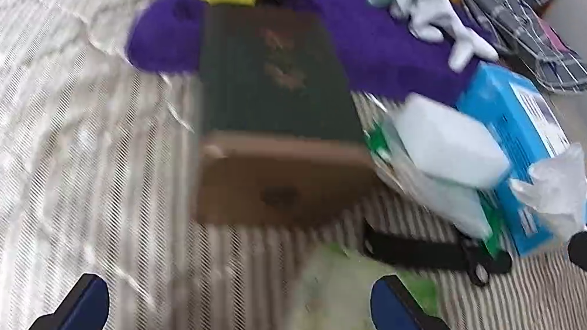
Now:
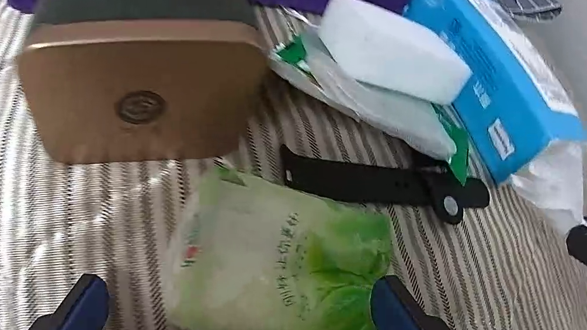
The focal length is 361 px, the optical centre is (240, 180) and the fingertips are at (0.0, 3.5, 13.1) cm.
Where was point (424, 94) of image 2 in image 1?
[472, 183]
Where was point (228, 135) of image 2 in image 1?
[327, 213]
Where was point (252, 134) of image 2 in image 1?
[342, 210]
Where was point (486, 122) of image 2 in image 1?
[518, 207]
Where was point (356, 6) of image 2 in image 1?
[427, 109]
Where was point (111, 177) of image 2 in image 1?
[239, 239]
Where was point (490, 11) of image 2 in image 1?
[532, 104]
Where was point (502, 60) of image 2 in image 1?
[534, 152]
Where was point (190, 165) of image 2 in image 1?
[300, 234]
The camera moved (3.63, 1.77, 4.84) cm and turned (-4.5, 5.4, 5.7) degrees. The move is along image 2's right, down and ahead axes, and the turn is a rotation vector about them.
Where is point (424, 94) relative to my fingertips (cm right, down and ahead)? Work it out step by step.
Same point in image 1: (472, 183)
Lens distortion: too large to triangulate
Estimated depth ≈ 17.5 cm
Right of the camera ≈ 10.1 cm
Down from the camera ≈ -4.7 cm
Offset = (right, down, depth) - fingertips = (10.1, -4.7, 17.5) - (0.0, 3.5, 13.1) = (10.1, -8.2, 4.4) cm
Would closing now pinch that exact spot? no
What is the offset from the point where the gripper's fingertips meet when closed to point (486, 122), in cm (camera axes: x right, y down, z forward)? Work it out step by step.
Same point in image 1: (518, 207)
Lens distortion: too large to triangulate
Estimated depth ≈ 18.7 cm
Right of the camera ≈ 15.6 cm
Down from the camera ≈ -3.7 cm
Offset = (right, down, depth) - fingertips = (15.6, -3.7, 18.7) - (0.0, 3.5, 13.1) = (15.6, -7.2, 5.6) cm
Would closing now pinch that exact spot? no
